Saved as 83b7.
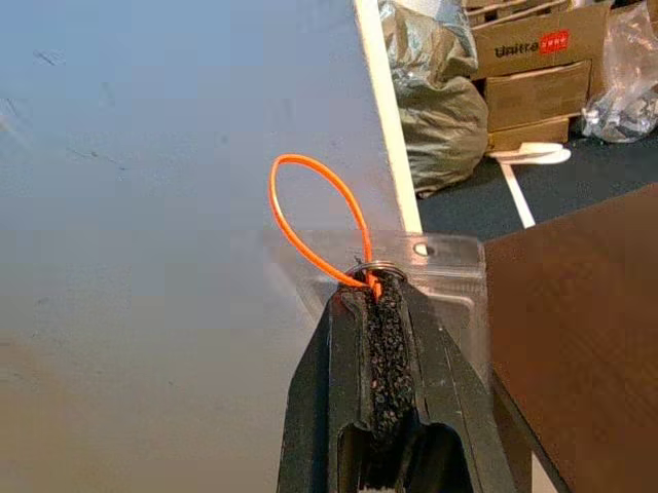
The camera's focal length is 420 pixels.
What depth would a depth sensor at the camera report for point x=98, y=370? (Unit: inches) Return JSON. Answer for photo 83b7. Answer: {"value_in": 9.3}
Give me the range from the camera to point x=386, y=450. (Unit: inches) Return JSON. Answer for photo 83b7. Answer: {"value_in": 2.7}
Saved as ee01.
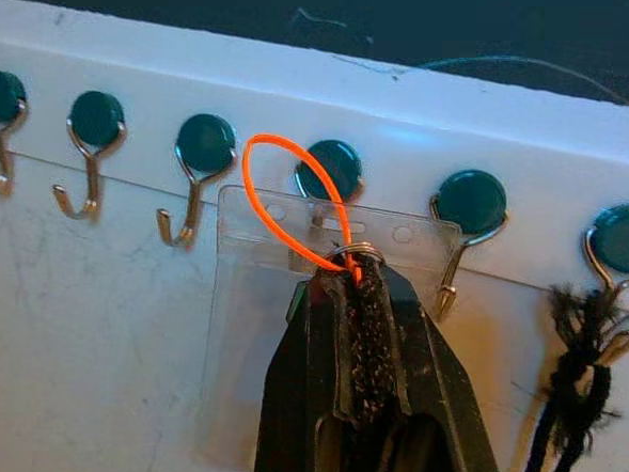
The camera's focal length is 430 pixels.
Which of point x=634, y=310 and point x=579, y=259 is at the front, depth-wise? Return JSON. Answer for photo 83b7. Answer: {"value": "point x=634, y=310"}
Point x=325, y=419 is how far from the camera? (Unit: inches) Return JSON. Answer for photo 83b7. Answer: {"value_in": 2.6}
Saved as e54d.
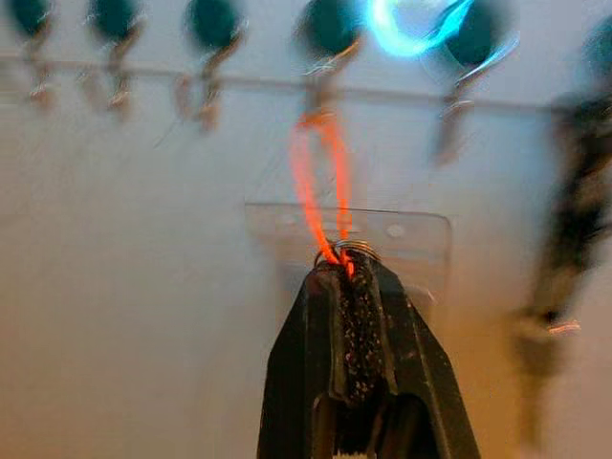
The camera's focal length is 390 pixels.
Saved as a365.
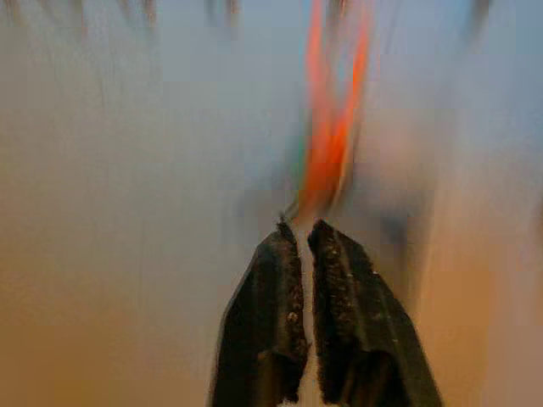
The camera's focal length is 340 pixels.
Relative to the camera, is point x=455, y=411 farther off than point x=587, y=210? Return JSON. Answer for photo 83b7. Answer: {"value": false}
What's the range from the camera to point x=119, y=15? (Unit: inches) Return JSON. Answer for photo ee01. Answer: {"value_in": 6.8}
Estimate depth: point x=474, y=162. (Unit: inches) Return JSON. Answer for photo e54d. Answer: {"value_in": 5.6}
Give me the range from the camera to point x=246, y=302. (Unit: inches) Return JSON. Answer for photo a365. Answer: {"value_in": 3.0}
